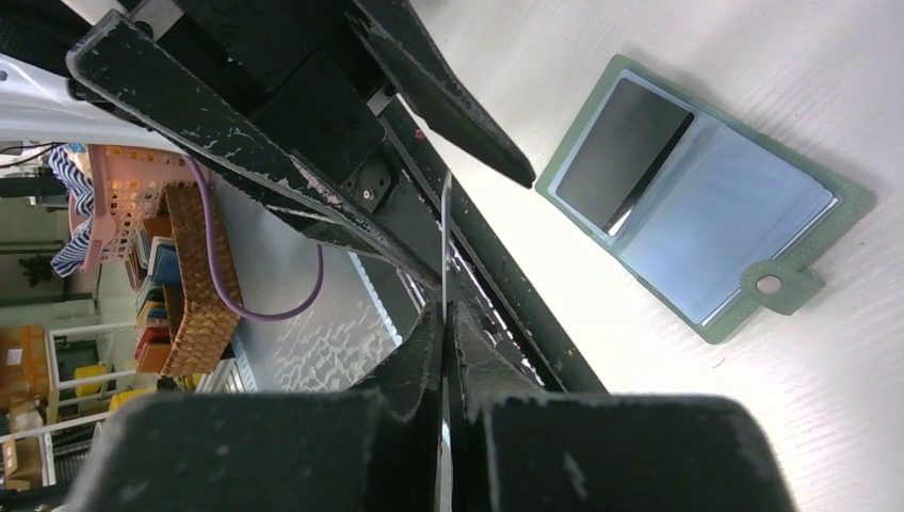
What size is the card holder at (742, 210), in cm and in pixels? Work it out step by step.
Actual span ≈ 17.2 cm
Edge pixels: (568, 131), (821, 287)
Span in pixels = √((821 − 568)² + (287 − 131)²) = 297 px
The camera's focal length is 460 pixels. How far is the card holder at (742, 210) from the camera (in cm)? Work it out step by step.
Depth = focal length × actual span ÷ span in pixels = 460 × 17.2 ÷ 297 = 26.6 cm
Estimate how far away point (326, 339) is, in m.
0.56
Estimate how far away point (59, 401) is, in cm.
347.6
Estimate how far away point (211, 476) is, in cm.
3.0
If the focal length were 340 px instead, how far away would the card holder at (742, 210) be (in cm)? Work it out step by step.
Depth = focal length × actual span ÷ span in pixels = 340 × 17.2 ÷ 297 = 19.7 cm
